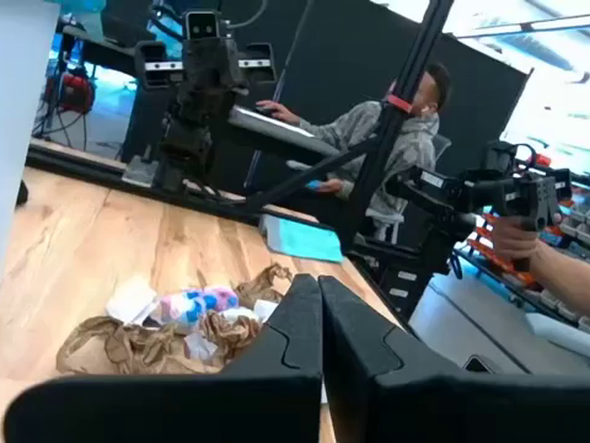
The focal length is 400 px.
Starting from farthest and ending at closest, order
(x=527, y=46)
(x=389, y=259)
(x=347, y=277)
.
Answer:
(x=527, y=46) → (x=389, y=259) → (x=347, y=277)

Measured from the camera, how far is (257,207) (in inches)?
29.18

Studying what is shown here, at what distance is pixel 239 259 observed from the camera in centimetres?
54.4

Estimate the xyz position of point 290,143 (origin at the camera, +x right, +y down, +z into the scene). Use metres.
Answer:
(-0.013, -0.222, 1.139)

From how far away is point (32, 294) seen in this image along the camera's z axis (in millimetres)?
333

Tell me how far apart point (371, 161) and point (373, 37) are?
171.5cm

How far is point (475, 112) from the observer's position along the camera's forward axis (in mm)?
2420

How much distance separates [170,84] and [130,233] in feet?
0.685

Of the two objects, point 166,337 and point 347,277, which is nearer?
point 166,337

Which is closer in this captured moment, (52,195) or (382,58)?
(52,195)

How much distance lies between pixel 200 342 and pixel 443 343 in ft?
7.015

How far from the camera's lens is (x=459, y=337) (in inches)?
92.37

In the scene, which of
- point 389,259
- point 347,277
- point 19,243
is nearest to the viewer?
point 19,243

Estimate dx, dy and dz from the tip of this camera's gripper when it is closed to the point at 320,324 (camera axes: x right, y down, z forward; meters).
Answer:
(-0.002, 0.000, -0.032)

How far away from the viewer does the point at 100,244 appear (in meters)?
0.446

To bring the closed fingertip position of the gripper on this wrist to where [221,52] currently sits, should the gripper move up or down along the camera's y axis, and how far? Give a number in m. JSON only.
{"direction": "up", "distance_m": 0.231}

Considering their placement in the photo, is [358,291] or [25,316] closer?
[25,316]

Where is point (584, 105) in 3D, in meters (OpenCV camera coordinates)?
(2.653, -1.066, 3.705)

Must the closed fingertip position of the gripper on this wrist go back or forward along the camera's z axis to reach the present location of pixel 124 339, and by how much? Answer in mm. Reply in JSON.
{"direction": "forward", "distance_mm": 189}

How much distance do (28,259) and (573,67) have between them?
14.925 feet

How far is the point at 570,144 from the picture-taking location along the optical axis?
12.378 ft

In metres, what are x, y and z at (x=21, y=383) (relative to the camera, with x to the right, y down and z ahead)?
(-0.182, 0.107, 0.255)

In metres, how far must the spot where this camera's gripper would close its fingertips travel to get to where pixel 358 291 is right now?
0.502

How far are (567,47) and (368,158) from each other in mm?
3921

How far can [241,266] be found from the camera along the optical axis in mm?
528

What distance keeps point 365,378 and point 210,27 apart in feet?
1.632

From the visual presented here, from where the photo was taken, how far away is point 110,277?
1.303 ft
